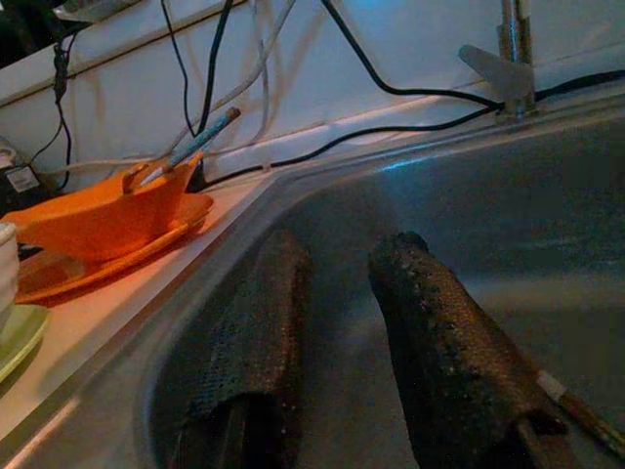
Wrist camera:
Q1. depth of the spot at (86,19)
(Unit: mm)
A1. 473mm

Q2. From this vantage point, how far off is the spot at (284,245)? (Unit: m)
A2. 0.092m

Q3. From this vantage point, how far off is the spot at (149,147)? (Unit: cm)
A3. 56.4cm

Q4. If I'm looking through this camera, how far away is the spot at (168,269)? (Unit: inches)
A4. 12.2in

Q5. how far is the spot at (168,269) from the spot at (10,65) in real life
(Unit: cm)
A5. 48.4cm

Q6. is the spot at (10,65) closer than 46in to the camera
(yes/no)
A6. yes

